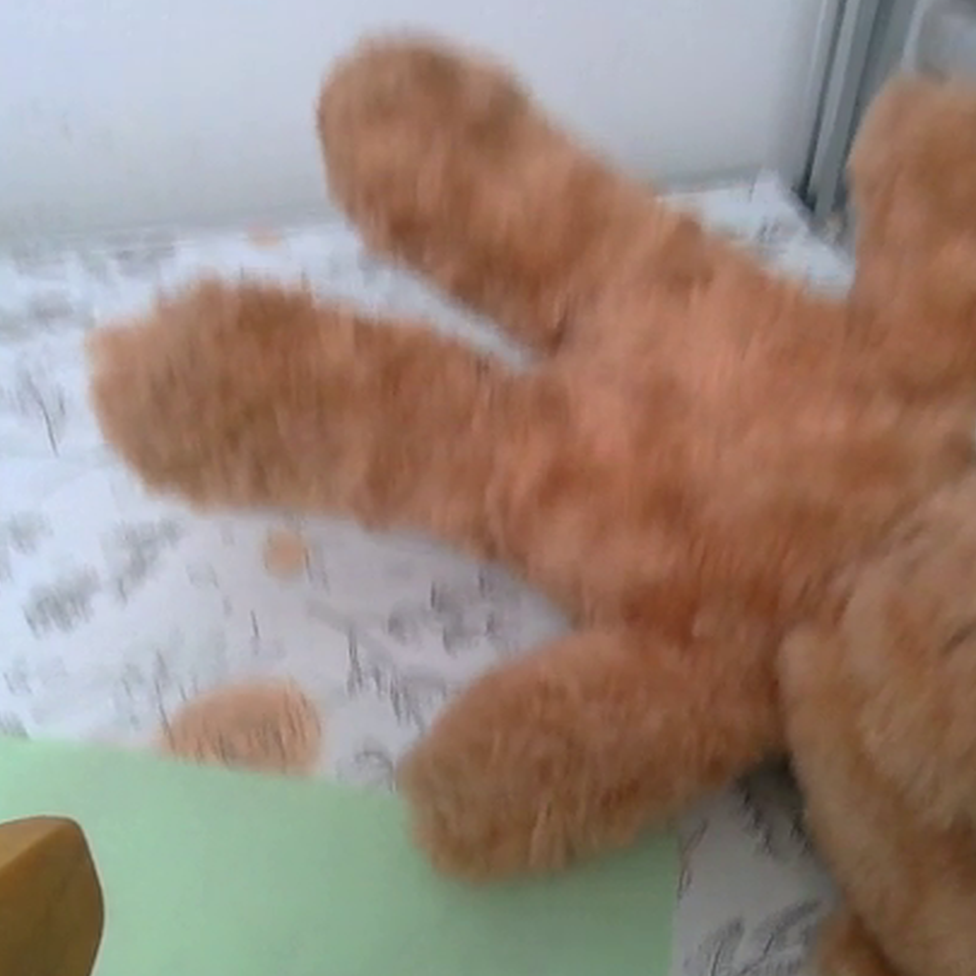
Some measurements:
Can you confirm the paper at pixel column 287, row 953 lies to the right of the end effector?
No

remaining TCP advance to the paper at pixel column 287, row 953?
7.2 cm

